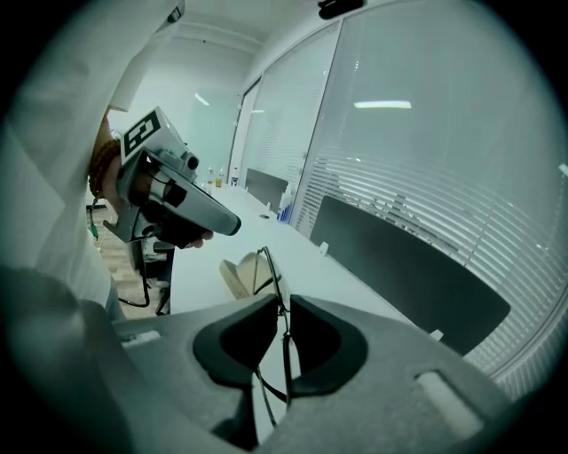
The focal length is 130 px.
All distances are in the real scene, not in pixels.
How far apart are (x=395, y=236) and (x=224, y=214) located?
1.578 feet

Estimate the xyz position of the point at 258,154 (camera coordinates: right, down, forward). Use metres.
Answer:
(-0.257, -0.706, 1.211)

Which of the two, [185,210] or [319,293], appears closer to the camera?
[185,210]

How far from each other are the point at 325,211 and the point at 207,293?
1.800 feet

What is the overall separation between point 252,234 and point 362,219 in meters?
0.482

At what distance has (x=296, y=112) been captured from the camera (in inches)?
29.80

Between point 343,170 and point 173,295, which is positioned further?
point 343,170

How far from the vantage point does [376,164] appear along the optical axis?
43.5cm

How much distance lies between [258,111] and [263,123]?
0.300 m

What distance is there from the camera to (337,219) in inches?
21.51

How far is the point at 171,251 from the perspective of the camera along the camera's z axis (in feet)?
1.775

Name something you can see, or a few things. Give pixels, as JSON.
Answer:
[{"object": "case", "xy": [233, 277]}]

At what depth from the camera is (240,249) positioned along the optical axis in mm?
501

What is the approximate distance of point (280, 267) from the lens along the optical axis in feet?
1.536

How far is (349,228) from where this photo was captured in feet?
1.652

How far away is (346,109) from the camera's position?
49.3 centimetres

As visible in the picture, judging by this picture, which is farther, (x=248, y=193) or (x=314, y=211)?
(x=248, y=193)

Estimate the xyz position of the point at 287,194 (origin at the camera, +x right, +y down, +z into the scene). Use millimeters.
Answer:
(13, -191, 789)
